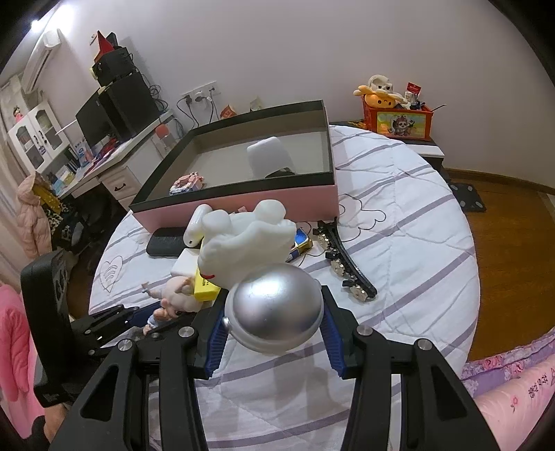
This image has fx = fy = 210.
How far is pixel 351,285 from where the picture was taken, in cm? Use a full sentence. From the lens, pixel 351,285 is about 16.5 centimetres away.
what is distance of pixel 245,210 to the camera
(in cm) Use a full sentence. Relative to the camera, pixel 245,210 sits at a depth of 22.2 centimetres.
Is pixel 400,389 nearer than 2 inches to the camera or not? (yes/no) No.
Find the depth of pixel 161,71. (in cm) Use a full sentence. The estimated depth of pixel 161,71 from the camera is 88.1 centimetres.
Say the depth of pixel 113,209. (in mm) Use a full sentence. In camera coordinates, pixel 113,209 has a depth of 1480 millimetres.
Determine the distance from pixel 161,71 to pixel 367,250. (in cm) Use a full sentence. The straight-line distance between pixel 161,71 and pixel 367,250 is 147.3 centimetres.
